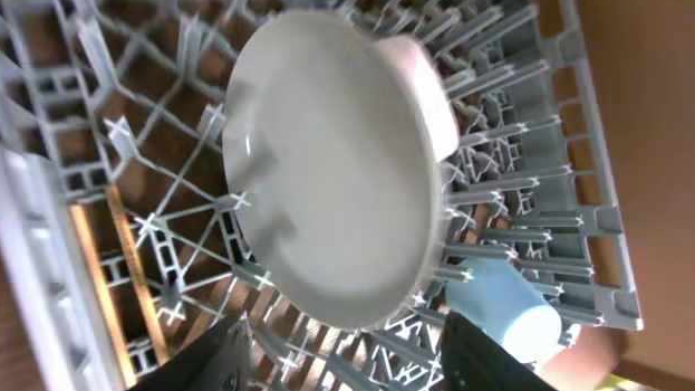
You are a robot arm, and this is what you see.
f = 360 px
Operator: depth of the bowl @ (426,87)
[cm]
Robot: 25.0
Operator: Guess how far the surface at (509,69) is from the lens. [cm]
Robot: 39.9
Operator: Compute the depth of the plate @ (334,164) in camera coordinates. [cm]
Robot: 22.9
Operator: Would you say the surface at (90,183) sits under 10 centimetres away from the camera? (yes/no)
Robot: no
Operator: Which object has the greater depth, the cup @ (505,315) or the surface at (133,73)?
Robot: cup @ (505,315)
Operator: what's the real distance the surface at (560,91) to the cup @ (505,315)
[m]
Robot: 0.269
